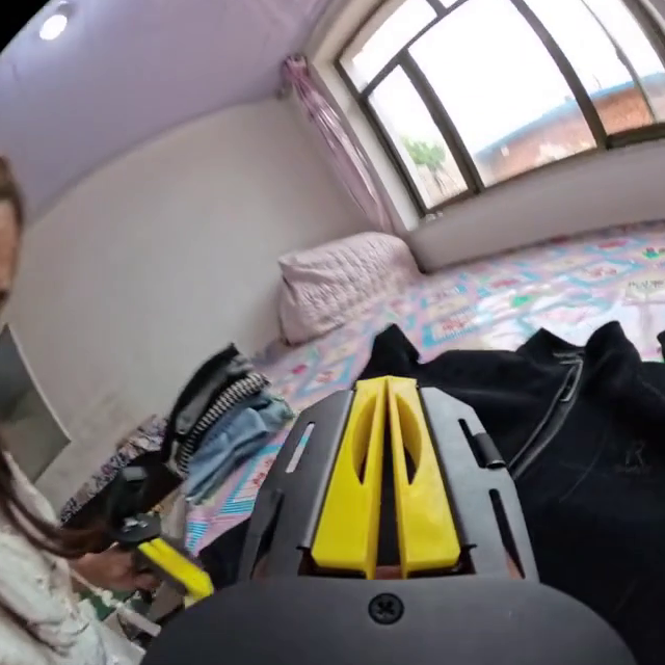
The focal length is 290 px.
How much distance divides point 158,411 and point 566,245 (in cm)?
315.0

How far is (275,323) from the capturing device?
8.539 feet

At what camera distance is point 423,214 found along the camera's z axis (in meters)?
2.450

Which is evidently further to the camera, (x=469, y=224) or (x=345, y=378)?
(x=469, y=224)

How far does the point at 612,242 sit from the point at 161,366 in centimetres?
313.0

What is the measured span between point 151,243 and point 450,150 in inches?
98.74

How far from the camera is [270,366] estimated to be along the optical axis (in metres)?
2.149

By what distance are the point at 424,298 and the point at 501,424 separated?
49.47 inches

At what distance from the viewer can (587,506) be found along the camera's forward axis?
17.8cm

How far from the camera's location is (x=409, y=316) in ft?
4.519

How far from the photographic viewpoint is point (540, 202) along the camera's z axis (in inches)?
53.46

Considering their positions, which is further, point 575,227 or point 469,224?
point 469,224

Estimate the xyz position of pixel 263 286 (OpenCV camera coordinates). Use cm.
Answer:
(-60.9, -41.1, 258.6)

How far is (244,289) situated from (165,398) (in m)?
1.154

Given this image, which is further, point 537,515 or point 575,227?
point 575,227

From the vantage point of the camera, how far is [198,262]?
8.062ft

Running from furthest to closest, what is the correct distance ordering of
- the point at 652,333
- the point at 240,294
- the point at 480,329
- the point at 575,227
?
the point at 240,294, the point at 575,227, the point at 480,329, the point at 652,333

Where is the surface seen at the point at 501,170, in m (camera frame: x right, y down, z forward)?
(1.083, -1.178, 1.672)

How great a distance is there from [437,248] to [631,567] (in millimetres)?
2332

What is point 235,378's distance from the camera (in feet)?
3.862

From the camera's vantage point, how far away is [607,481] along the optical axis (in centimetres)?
18.5

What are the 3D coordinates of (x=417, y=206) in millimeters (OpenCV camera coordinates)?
(706, -1152, 2464)

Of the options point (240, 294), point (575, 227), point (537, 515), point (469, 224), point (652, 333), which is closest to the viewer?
point (537, 515)
